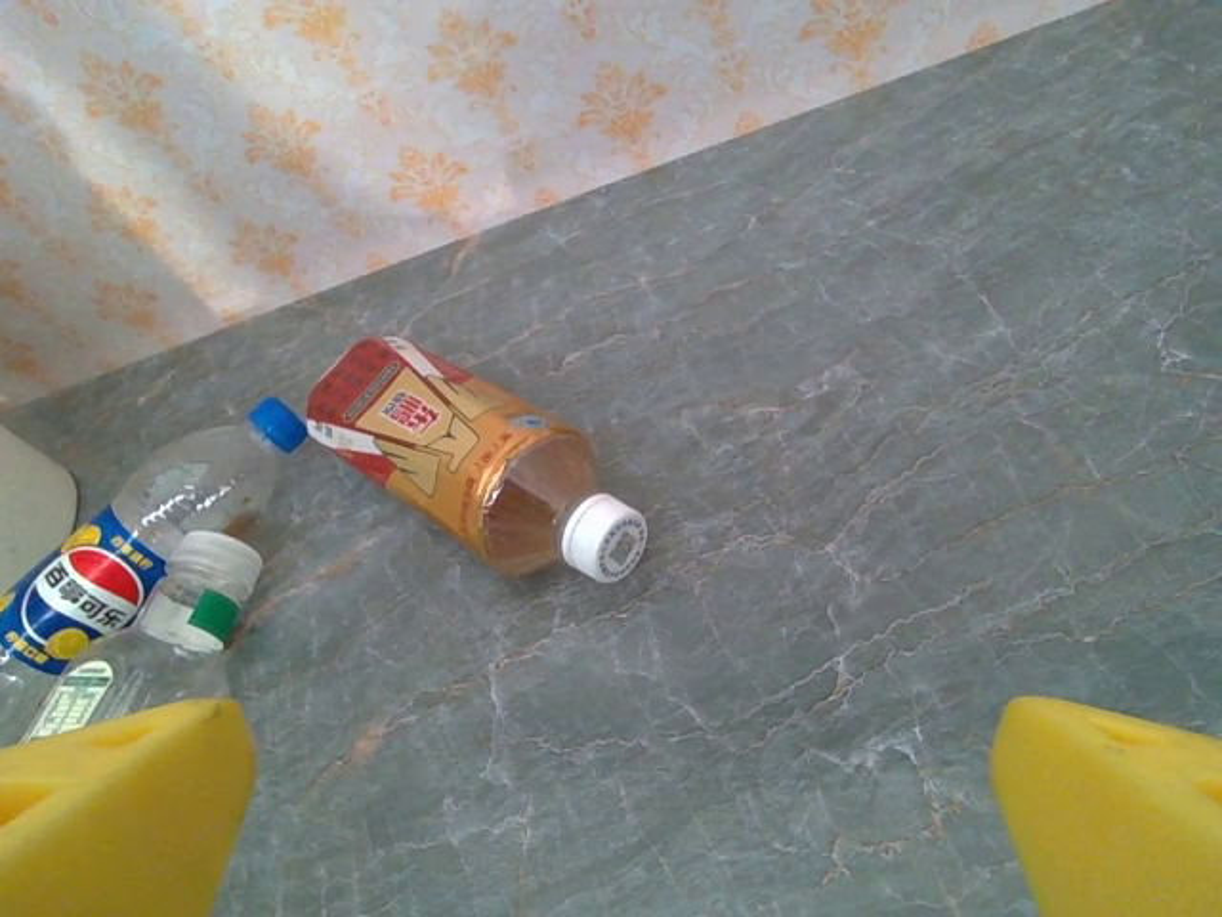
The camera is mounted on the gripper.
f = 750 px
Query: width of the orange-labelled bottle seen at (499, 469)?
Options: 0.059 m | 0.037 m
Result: 0.059 m
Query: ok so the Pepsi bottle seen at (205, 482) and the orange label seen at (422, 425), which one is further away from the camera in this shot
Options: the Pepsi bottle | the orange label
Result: the Pepsi bottle
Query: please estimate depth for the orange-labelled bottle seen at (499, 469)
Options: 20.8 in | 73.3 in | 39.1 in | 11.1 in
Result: 11.1 in
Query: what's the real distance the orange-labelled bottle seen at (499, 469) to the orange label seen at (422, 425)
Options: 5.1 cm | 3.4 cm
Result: 5.1 cm
